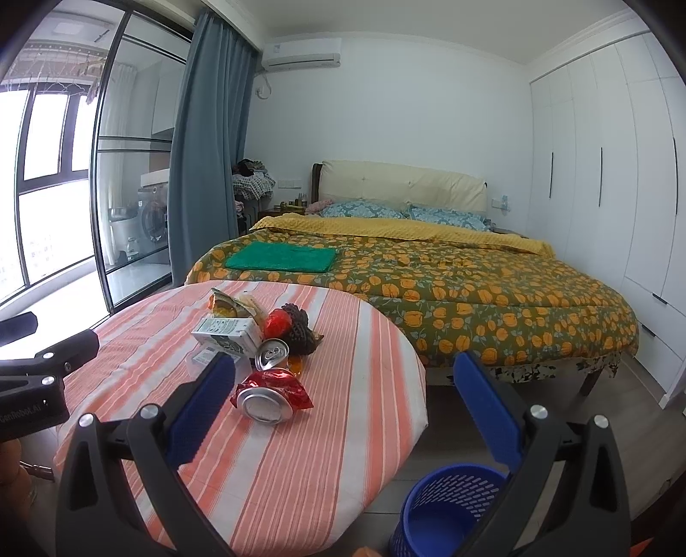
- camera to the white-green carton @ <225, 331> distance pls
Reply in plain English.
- Looks like 35.5 cm.
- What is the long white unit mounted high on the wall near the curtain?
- It is an air conditioner.
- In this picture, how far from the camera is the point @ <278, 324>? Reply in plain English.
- About 37.2 cm.
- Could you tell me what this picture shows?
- A bedroom with a large patterned bed, white wardrobes and a table with a striped cloth holding a small pile of crushed cans and other items, seen between dark gripper jaws with blue pads.
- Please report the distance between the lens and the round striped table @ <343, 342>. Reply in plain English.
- I'd estimate 46.9 cm.
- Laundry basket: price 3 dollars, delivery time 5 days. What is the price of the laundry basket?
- The laundry basket costs 3 dollars.
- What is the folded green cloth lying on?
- The bed
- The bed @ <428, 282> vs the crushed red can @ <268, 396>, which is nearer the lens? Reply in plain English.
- The crushed red can is closest.
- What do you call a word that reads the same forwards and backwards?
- It is called a palindrome.
